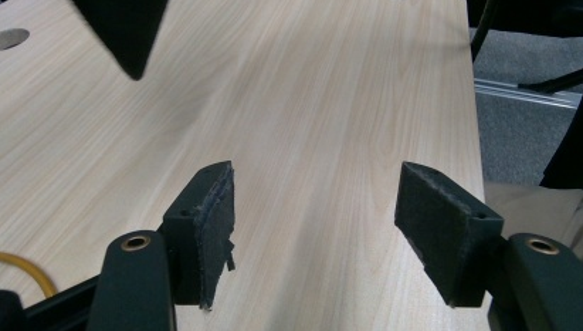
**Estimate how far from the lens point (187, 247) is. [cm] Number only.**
7.1

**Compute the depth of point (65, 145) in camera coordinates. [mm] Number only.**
249

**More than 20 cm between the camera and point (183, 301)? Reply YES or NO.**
NO

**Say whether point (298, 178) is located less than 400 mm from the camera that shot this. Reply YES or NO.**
YES

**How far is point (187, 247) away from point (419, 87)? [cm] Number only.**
27.4

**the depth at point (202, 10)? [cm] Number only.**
38.2

